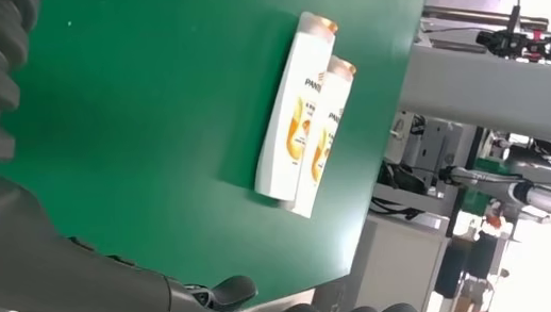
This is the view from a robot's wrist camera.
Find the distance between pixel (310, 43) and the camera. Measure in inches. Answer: 17.7
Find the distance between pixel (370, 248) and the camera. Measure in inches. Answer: 91.2
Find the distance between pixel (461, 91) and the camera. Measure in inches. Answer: 58.7
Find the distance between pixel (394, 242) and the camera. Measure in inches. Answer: 89.5
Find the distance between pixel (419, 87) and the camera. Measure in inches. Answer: 61.7
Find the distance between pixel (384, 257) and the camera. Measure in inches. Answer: 90.0
